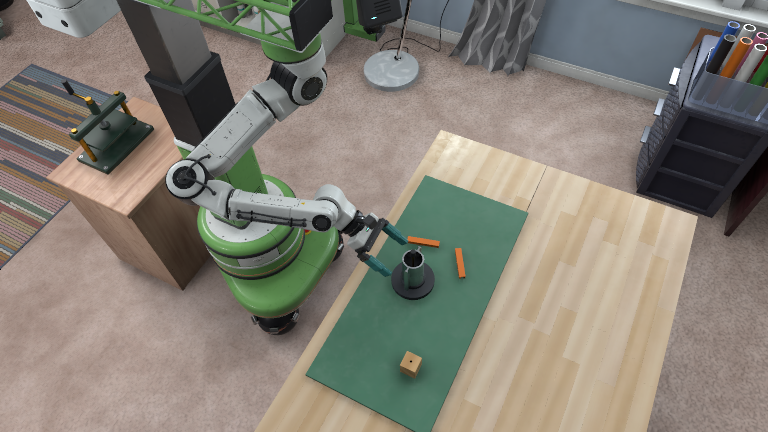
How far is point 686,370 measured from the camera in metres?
2.238

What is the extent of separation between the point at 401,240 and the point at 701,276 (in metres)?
1.720

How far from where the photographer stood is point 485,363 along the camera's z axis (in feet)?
4.478

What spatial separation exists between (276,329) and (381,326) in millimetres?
951

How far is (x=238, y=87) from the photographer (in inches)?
130.56

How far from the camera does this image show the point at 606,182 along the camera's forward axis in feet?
9.193

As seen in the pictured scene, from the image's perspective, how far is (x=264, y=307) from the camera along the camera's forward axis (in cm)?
218.8

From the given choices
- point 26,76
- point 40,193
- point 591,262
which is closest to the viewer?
point 591,262

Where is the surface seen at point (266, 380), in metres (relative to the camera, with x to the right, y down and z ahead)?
(-0.483, 0.676, 2.280)

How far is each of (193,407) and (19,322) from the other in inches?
37.11

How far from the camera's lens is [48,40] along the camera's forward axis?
3.651 m

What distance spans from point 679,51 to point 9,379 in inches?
137.19

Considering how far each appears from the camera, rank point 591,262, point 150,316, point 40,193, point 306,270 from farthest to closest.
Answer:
point 40,193, point 150,316, point 306,270, point 591,262

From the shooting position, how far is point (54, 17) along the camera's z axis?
4.835 ft

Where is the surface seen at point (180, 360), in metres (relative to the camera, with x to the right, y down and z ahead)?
(-0.860, 0.610, 2.343)

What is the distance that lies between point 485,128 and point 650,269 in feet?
5.510

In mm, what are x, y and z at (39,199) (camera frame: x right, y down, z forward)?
(-1784, -85, 2872)

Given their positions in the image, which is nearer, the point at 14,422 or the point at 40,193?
the point at 14,422

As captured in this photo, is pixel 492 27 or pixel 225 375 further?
pixel 492 27

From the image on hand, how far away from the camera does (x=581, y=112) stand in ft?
10.140

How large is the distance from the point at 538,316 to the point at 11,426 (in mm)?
2119

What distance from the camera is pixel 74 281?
8.482 ft

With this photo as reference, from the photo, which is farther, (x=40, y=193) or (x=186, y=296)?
(x=40, y=193)
